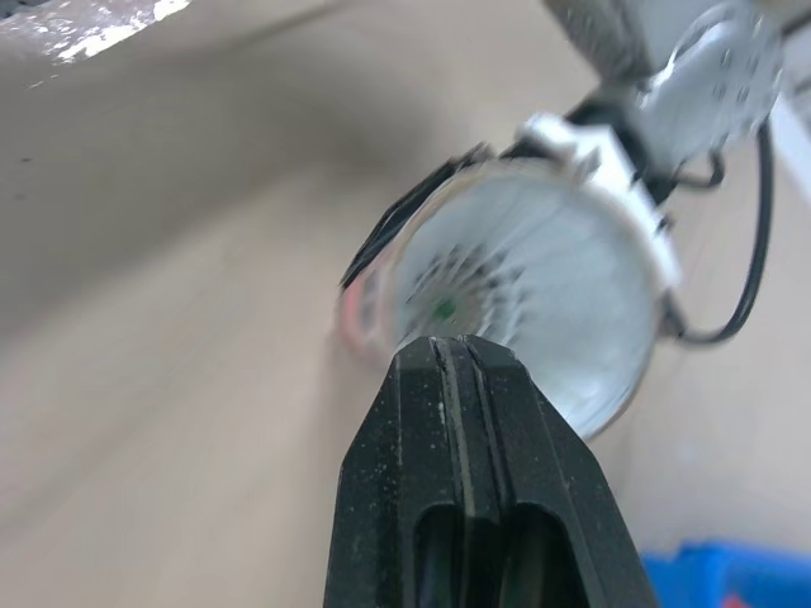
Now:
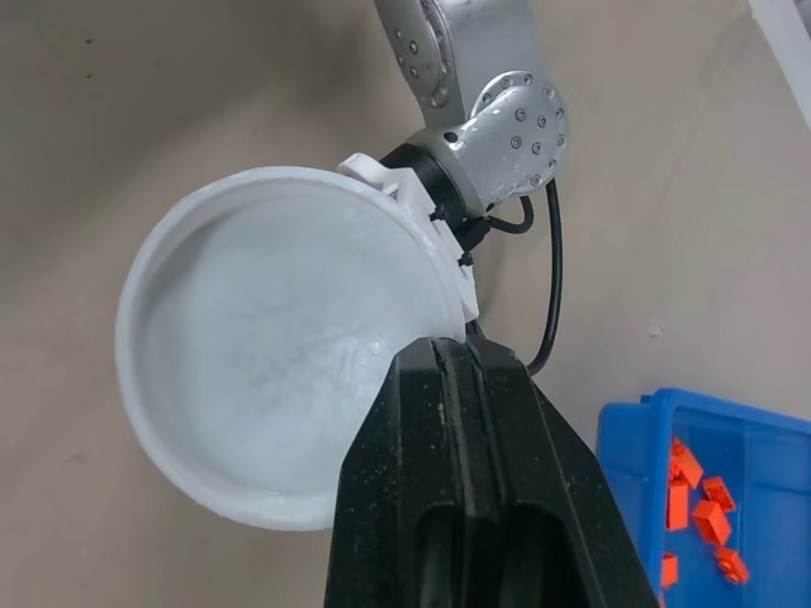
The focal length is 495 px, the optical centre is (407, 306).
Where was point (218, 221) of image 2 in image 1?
moved
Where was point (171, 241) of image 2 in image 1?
moved
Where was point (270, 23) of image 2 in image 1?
[224, 98]
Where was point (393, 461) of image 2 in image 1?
on the gripper
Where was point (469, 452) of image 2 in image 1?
on the gripper
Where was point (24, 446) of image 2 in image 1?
out of view
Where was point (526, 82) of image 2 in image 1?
moved
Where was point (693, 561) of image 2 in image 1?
out of view
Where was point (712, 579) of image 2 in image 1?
out of view
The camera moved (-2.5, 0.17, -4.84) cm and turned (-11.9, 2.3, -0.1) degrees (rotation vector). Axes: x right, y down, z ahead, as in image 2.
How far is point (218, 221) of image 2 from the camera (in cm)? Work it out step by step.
Match in image 1: it moved, so can't triangulate
Depth by eye ~ 9.9 cm
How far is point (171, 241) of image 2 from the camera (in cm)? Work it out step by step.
Match in image 1: it moved, so can't triangulate
Depth by eye ~ 9.5 cm
